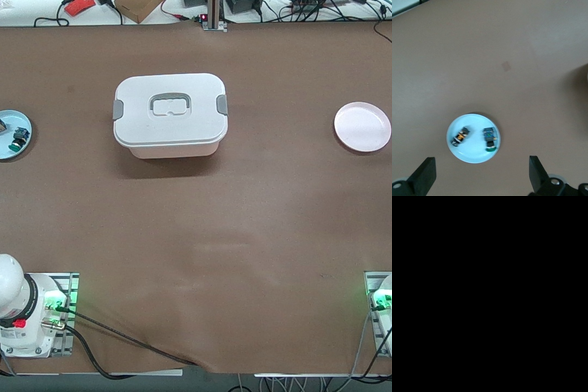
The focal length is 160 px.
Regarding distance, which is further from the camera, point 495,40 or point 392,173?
point 392,173

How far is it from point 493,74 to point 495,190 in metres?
0.434

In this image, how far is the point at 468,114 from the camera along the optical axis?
54.1 centimetres

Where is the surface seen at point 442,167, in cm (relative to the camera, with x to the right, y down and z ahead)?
(-17.9, 26.2, 59.7)

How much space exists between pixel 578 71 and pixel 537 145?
28.8cm

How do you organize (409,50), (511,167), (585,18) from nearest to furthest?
1. (585,18)
2. (409,50)
3. (511,167)

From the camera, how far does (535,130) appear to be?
1.802 ft

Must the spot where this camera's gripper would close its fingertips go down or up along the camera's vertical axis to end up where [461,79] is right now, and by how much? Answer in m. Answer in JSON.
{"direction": "up", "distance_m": 0.127}

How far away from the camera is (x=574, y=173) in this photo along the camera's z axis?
1.851 ft

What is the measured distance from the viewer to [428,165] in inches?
5.27

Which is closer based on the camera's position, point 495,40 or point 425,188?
point 425,188

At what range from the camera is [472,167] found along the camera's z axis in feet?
1.933

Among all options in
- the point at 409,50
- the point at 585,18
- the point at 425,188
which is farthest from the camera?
the point at 409,50

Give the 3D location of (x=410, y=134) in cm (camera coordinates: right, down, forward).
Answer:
(-29.3, 13.5, 58.5)

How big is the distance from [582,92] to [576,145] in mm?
188

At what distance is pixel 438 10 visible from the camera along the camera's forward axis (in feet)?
1.674

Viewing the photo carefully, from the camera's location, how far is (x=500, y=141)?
56.2 centimetres

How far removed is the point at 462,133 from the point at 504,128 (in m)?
0.145

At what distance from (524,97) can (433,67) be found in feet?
1.066

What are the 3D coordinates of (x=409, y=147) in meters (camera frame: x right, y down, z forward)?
(-0.301, 0.185, 0.594)

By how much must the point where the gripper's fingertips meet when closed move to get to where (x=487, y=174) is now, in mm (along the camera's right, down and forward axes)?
(-3, 222, 425)

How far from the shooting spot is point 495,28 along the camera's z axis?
1.662 ft

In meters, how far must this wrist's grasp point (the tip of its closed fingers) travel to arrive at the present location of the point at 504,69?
0.398

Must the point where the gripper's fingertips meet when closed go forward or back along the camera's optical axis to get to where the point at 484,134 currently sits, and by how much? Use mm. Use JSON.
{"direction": "forward", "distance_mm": 374}

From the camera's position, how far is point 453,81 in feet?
1.783

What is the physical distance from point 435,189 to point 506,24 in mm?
658
